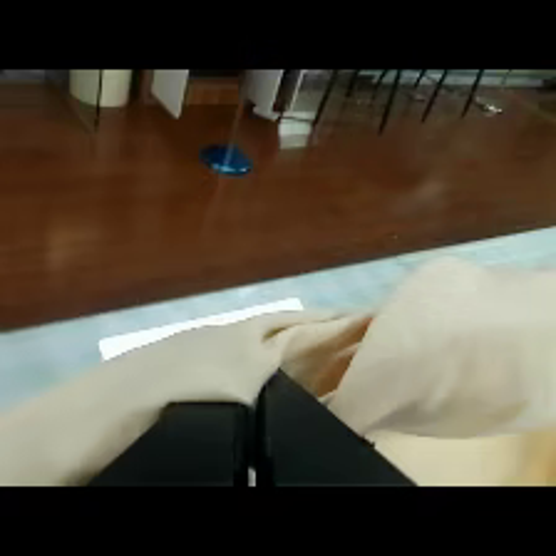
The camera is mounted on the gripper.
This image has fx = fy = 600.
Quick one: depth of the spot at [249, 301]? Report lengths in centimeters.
~93.0 centimeters.
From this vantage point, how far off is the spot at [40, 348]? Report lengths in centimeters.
~75.1 centimeters.
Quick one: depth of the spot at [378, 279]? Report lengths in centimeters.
~106.6 centimeters.
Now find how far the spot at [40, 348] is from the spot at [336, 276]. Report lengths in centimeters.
~51.0 centimeters.
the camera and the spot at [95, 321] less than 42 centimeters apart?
No.
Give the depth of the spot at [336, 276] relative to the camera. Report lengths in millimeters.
~1039 millimeters.
